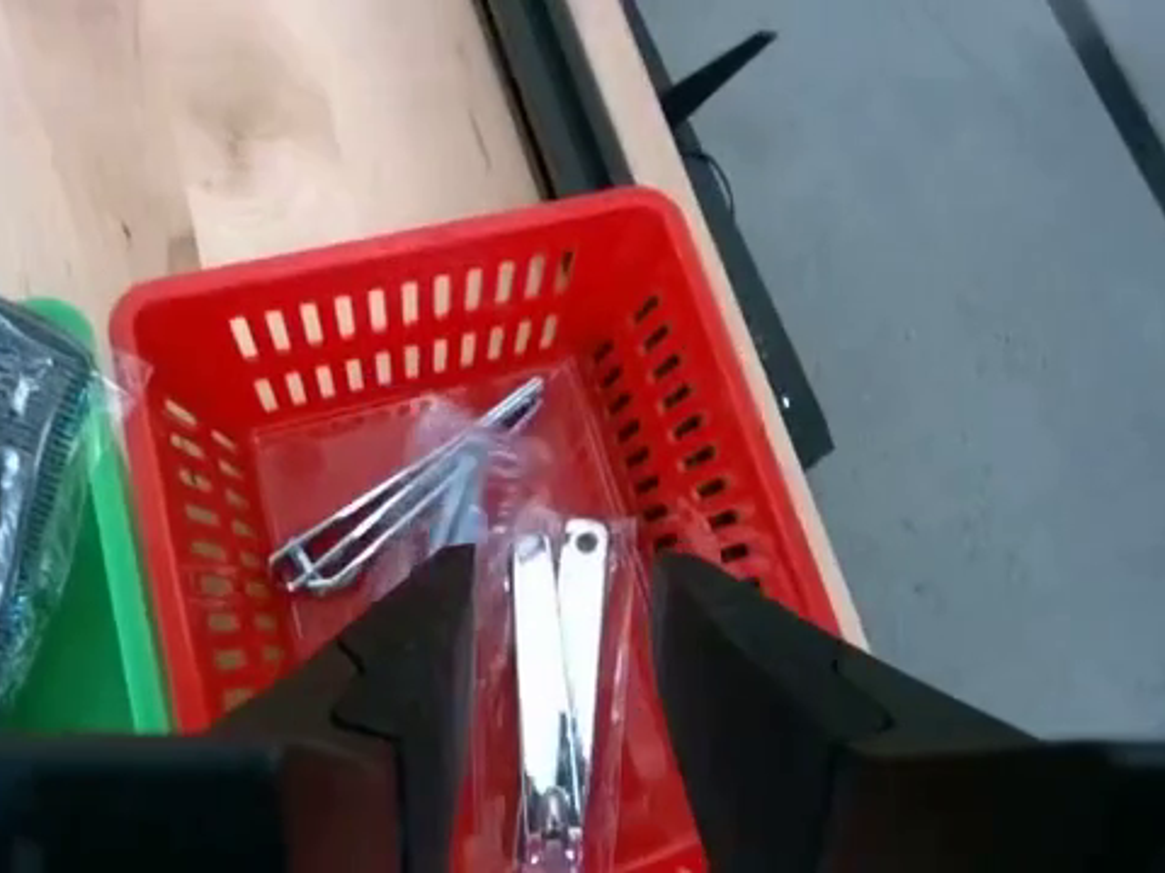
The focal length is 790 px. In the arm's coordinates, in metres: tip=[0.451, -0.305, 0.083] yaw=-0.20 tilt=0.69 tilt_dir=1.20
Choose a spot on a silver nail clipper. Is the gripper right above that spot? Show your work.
Silver nail clipper: at (554, 561)
Where the gripper would land: (490, 624)
Offset right in the image ≈ 0.015 m
Offset up in the image ≈ 0.014 m
Image right, in the arm's axes = (cos(yaw), sin(yaw)) = (cos(-0.20), sin(-0.20)) = (0.980, -0.199)
Image up, in the arm's axes = (-sin(yaw), cos(yaw)) = (0.199, 0.980)
Move = offset right × image right + offset up × image up = 0.015 × (0.980, -0.199) + 0.014 × (0.199, 0.980) = (0.017, 0.011) m
New position = tip + move = (0.451, -0.305) + (0.017, 0.011) = (0.468, -0.294) m
Length of the move = √(0.017² + 0.011²) = 0.02025 m
Lined up (within 0.02 m)? 0.02025 ≥ 0.02, so no
